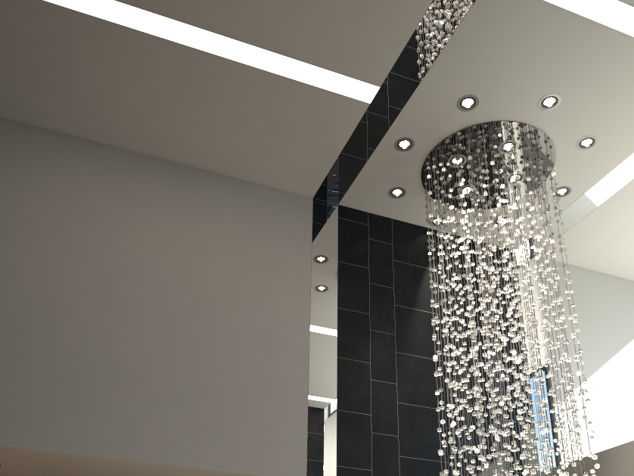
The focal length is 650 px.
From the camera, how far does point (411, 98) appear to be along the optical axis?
624 centimetres

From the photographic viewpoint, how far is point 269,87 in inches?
242

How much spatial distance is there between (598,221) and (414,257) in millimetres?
2123

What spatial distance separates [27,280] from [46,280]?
0.15 meters

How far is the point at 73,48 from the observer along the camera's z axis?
19.2ft

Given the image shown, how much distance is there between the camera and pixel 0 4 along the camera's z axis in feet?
18.1

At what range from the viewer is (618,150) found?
674 cm

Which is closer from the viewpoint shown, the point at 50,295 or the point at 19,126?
the point at 50,295

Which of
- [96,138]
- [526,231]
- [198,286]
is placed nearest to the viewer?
[198,286]

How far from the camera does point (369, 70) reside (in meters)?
6.00

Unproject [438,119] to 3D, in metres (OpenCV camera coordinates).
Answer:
(1.11, -1.05, 6.44)

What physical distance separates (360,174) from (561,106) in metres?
1.96

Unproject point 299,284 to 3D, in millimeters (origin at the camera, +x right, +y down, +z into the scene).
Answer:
(-174, 467, 6712)

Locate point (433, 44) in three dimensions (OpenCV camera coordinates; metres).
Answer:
(0.94, -1.51, 5.78)

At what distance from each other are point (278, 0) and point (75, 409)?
3582 mm

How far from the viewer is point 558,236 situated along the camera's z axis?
254 inches

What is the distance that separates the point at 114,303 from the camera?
5.85 m

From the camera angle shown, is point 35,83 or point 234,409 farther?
point 35,83

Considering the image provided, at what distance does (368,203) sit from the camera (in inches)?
293

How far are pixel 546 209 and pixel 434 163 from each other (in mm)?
1302

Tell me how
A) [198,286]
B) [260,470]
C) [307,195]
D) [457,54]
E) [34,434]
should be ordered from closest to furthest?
[34,434]
[260,470]
[457,54]
[198,286]
[307,195]

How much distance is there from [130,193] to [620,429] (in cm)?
595

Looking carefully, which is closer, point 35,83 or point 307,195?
point 35,83
